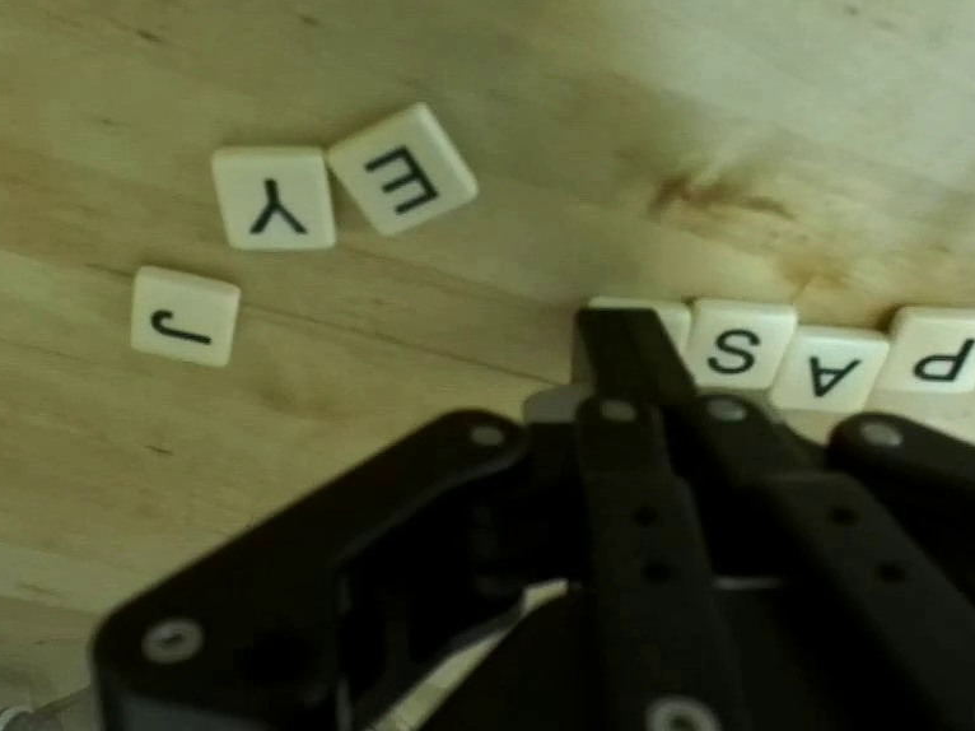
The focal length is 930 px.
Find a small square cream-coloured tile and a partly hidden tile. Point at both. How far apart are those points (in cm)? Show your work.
Small square cream-coloured tile: at (185, 306), depth ~ 17.2 cm
Partly hidden tile: at (835, 353), depth ~ 17.4 cm
Offset across the image ~ 12.1 cm
Depth offset = 17.4 - 17.2 = 0.2 cm
Distance = sqrt(offset across the image**2 + depth offset**2) = sqrt(12.1**2 + 0.2**2) = 12.1 cm
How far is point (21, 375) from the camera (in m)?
0.191
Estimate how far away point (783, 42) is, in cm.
14.0
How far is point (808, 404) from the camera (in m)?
0.187
